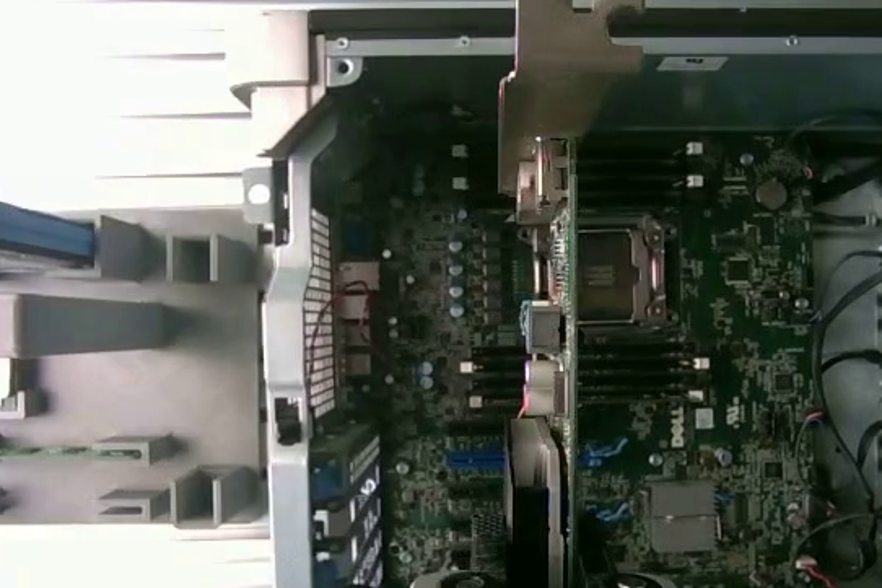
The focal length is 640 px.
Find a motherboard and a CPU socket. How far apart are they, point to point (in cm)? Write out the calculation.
Motherboard: pixel (694, 315), depth ≈ 41.8 cm
CPU socket: pixel (620, 263), depth ≈ 41.4 cm
Gap in the image plane ≈ 5.9 cm
Depth gap = 41.8 - 41.4 = 0.4 cm
Distance = √(gap in the image plane² + depth gap²) = √(5.9² + 0.4²) = 5.9 cm
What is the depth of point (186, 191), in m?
0.43
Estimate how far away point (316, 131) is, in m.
0.28
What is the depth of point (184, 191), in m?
0.43
